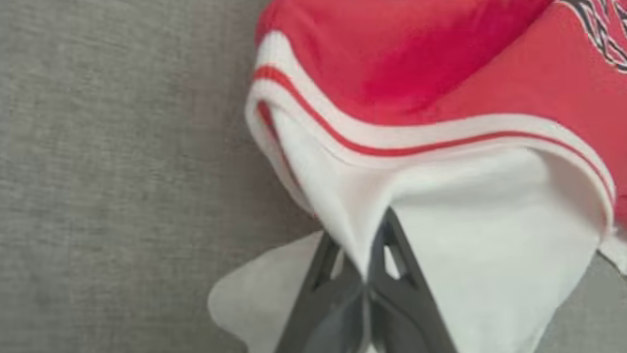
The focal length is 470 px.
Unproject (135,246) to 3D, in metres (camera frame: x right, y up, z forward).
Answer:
(-0.044, -0.018, 0.122)

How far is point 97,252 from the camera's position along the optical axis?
0.12 m

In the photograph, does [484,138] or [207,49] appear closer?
[484,138]

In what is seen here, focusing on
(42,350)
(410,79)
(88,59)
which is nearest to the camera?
(42,350)

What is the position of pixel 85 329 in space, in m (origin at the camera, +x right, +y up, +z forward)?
(-0.052, -0.036, 0.113)

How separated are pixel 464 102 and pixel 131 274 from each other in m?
0.11

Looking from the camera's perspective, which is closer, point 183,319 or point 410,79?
point 183,319

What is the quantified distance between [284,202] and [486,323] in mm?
70

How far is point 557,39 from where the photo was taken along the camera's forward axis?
0.17 meters

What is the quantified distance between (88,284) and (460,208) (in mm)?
95

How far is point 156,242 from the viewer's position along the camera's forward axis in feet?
0.41

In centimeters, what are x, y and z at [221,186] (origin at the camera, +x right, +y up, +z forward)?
(-2.6, -0.3, 13.7)

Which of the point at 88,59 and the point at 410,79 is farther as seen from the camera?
the point at 410,79

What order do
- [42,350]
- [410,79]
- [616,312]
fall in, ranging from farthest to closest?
1. [616,312]
2. [410,79]
3. [42,350]

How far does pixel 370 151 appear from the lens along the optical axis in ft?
0.40

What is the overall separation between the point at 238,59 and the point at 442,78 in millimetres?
70

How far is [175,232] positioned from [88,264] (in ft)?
0.07

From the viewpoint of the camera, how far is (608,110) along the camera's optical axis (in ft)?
0.56

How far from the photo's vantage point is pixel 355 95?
0.14 meters

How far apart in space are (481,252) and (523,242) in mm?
16

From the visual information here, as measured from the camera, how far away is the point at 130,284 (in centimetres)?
12.0

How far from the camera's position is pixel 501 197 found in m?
0.13

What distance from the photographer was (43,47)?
12.5 cm
